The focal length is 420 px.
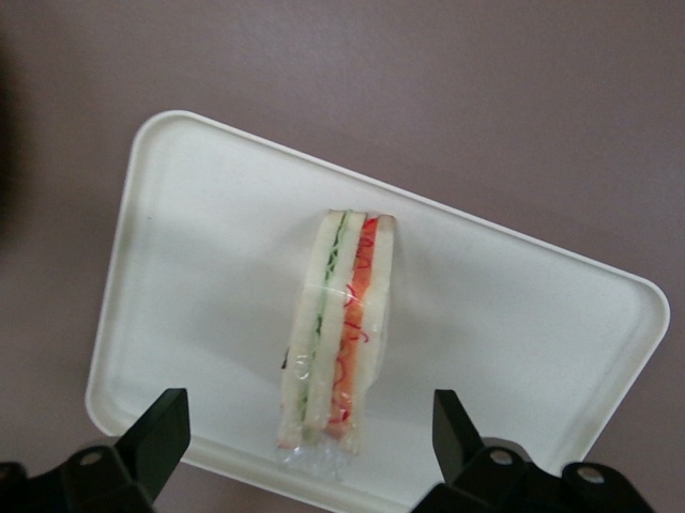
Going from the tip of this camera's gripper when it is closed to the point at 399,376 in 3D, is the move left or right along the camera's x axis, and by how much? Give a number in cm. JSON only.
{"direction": "right", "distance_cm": 5.3}

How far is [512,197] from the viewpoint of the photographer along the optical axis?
0.27m

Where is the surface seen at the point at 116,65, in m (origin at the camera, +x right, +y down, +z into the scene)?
(-0.149, -0.127, 0.267)

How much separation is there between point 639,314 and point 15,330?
0.47 m

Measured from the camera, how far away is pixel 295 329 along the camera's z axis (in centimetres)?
23.5

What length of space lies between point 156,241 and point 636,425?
38.3cm

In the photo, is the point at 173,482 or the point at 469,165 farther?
the point at 173,482

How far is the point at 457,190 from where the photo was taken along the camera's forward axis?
0.900ft

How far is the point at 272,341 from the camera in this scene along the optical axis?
0.31 meters

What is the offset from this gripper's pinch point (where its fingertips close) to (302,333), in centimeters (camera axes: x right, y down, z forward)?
(-1.2, -1.2, 7.0)

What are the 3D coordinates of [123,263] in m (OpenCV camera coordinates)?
(-0.162, 0.001, 0.301)

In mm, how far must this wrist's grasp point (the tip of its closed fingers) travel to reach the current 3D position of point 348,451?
71

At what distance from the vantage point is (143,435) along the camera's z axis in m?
0.12

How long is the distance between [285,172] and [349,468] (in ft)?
0.80

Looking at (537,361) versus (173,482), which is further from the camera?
(173,482)

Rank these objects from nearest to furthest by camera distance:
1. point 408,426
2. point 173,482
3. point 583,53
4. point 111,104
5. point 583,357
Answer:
point 583,53
point 111,104
point 583,357
point 408,426
point 173,482

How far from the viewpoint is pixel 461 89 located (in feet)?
0.84

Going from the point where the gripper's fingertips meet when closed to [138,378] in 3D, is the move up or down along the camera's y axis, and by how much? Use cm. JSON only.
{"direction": "down", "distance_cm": 4.1}

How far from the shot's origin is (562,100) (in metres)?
0.26

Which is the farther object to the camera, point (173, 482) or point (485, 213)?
point (173, 482)

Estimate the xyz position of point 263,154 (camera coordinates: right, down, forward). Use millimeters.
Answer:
(-54, -72, 275)

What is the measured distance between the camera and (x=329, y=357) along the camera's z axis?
0.23 meters

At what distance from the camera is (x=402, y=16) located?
248 millimetres

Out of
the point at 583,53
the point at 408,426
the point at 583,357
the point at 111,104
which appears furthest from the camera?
the point at 408,426

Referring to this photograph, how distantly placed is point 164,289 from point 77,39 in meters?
0.17

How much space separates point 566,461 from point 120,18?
0.45m

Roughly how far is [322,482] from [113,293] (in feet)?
0.75
